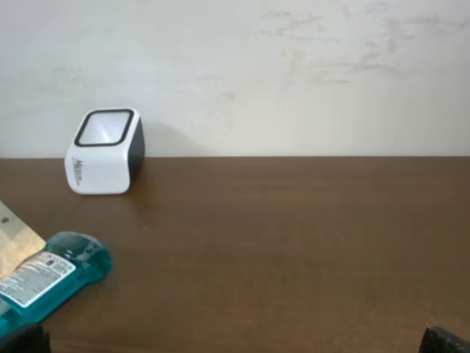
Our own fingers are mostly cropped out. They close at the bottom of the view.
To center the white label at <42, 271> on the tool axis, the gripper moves 17 cm to the left and 13 cm down.
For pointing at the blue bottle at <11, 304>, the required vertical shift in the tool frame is down.
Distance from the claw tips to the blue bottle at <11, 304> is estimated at 28 cm.
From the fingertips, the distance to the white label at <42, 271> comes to 30 cm.
